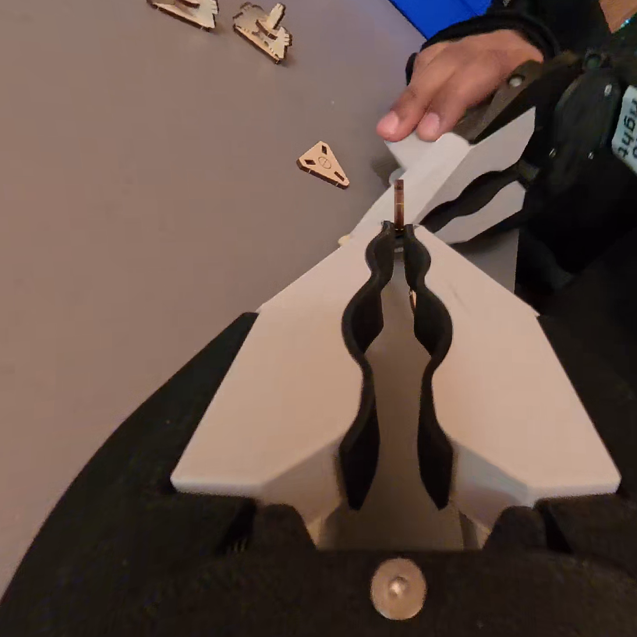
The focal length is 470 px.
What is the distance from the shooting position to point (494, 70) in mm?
209

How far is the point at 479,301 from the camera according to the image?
0.094m

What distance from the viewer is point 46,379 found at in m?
0.137

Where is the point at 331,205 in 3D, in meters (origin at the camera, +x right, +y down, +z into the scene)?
(0.010, -0.058, 0.232)

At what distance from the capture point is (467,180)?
0.201 m

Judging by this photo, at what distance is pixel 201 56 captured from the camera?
0.232m

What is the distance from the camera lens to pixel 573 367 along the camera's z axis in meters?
0.077

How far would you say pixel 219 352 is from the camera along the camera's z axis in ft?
0.302

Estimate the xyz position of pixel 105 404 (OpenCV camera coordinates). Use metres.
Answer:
(-0.053, 0.021, 0.141)

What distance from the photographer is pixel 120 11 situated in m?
0.215

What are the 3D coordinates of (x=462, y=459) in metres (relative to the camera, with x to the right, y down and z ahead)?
(0.022, 0.020, 0.068)

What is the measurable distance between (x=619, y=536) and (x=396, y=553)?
0.028 meters

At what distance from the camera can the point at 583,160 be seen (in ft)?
0.765
